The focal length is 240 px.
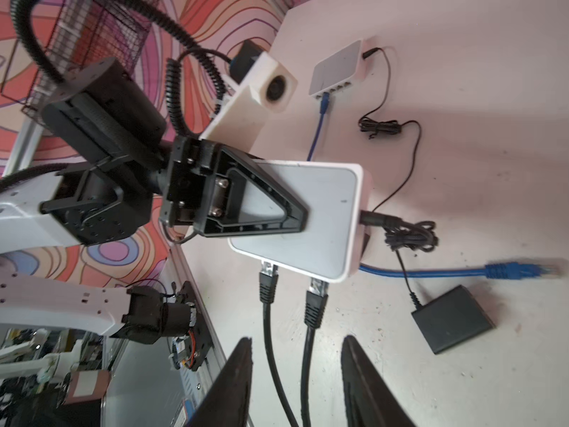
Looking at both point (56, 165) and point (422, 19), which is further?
point (422, 19)

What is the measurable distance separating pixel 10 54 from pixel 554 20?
82.9 centimetres

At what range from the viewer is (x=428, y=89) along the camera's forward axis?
0.29 meters

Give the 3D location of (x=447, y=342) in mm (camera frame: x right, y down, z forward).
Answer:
(132, 98, 189)

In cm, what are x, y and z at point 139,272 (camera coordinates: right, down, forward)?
(-45.6, 17.3, 77.0)

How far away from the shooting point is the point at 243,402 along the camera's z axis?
78mm

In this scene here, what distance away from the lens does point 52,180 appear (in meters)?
0.24

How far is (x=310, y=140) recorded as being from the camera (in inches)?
16.82

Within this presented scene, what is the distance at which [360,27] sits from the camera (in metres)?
0.42

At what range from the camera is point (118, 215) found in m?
0.24

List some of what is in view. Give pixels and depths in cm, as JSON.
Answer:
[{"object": "black power adapter", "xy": [452, 317], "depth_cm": 19.1}, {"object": "blue plug", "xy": [519, 269], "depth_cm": 18.2}]

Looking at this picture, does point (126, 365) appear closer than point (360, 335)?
No

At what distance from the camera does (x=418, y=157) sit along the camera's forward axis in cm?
27.5

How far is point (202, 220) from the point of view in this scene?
7.13 inches

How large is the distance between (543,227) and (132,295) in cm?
55.9

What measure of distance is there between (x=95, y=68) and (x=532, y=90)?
38.3 cm

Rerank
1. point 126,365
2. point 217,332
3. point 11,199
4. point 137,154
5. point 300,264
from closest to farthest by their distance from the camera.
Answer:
point 300,264, point 137,154, point 11,199, point 217,332, point 126,365

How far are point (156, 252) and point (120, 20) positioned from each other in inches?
22.25
